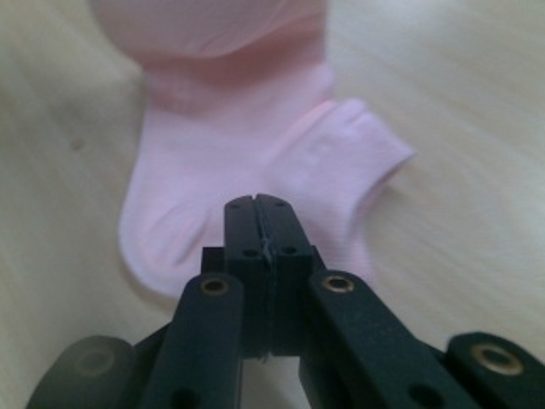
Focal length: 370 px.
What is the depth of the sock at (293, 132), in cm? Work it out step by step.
Actual size ≈ 8.6 cm
Edge pixels: (140, 147), (379, 124)
Size in the image = sqrt((379 - 140)^2 + (147 - 124)^2) = 240 px
Distance = focal length * actual size / size in the image = 370 * 8.6 / 240 = 13.3 cm
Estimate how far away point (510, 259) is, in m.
0.118
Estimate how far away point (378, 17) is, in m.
0.199
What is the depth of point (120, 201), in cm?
13.5
